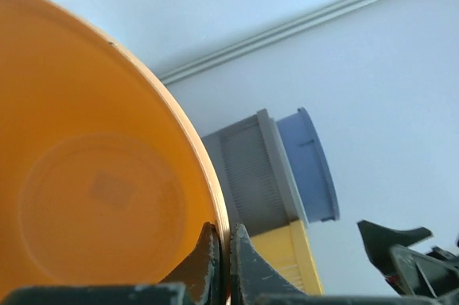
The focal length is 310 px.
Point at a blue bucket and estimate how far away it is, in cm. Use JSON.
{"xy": [299, 137], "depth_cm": 56.0}
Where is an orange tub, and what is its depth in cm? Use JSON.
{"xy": [92, 189], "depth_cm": 17.9}
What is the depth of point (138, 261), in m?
0.178
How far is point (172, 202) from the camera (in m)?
0.170
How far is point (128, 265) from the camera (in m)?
0.179
